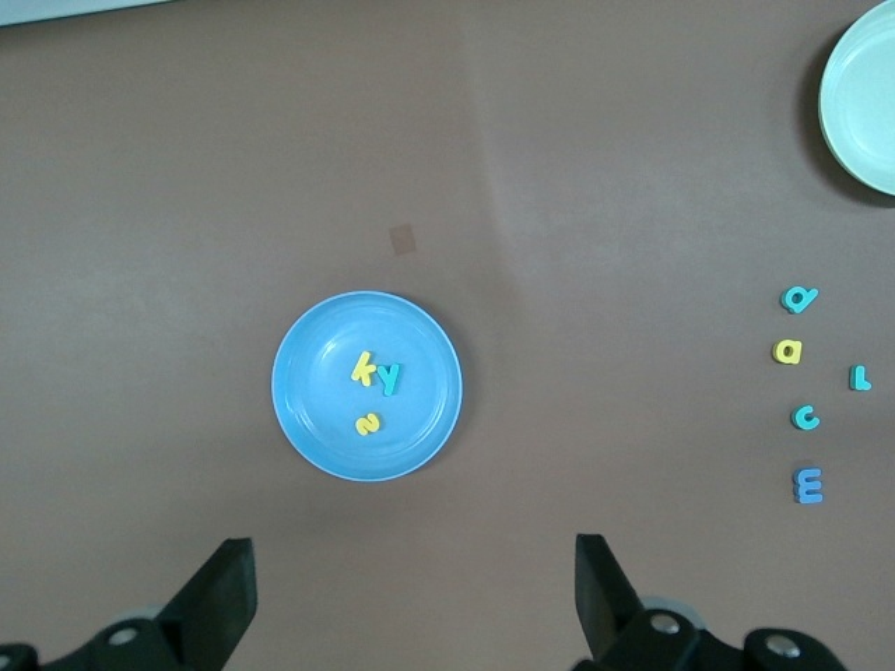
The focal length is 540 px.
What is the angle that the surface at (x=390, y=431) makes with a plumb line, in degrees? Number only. 88
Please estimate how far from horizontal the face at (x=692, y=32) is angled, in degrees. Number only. 0
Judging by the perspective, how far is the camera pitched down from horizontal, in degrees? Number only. 86
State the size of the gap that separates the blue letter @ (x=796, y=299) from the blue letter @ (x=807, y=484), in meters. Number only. 0.16
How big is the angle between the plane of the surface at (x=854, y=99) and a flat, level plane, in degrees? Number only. 1
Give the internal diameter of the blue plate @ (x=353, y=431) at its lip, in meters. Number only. 0.19
